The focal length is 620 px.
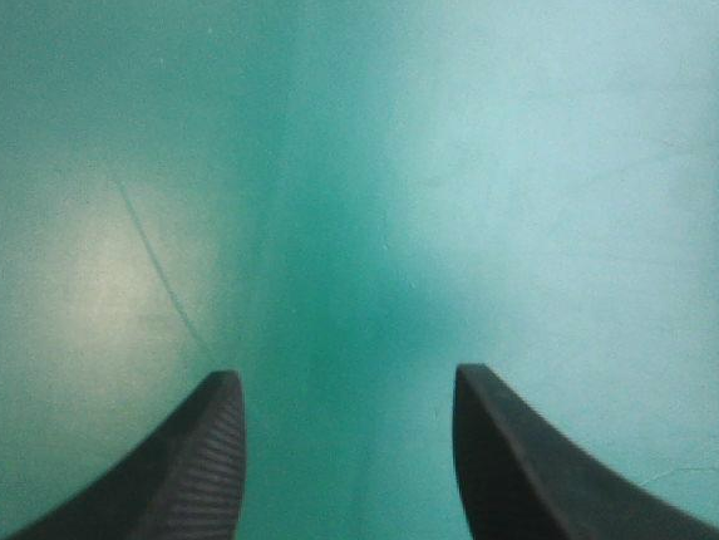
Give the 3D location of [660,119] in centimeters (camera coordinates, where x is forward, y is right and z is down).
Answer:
(19.8, 9.5, -4.7)

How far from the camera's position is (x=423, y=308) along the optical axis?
0.676ft

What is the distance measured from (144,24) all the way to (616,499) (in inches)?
7.56

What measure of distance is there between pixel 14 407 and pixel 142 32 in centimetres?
13.5

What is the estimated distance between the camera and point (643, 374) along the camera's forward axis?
20.6cm

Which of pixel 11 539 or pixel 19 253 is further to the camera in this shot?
pixel 19 253

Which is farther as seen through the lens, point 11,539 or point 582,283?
point 582,283

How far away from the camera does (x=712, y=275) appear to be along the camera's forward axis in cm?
20.2

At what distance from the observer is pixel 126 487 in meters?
0.079

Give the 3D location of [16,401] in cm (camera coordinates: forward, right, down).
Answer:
(21.4, -11.8, 4.5)

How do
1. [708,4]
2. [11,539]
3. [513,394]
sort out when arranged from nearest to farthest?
[11,539] < [513,394] < [708,4]

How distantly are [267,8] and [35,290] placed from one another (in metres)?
0.122

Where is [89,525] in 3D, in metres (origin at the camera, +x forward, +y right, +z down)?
(0.070, -0.030, 0.029)

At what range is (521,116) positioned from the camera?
19.9 cm

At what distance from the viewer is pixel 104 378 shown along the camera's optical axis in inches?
8.35

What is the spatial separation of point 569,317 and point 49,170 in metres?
0.178

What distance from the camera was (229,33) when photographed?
19.9cm

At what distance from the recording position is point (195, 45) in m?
0.200

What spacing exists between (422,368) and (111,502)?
142 millimetres

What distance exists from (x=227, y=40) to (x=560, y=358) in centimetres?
15.0

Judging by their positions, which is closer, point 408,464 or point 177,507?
point 177,507

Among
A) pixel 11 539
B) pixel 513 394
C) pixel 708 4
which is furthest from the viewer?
pixel 708 4

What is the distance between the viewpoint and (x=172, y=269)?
0.681 feet
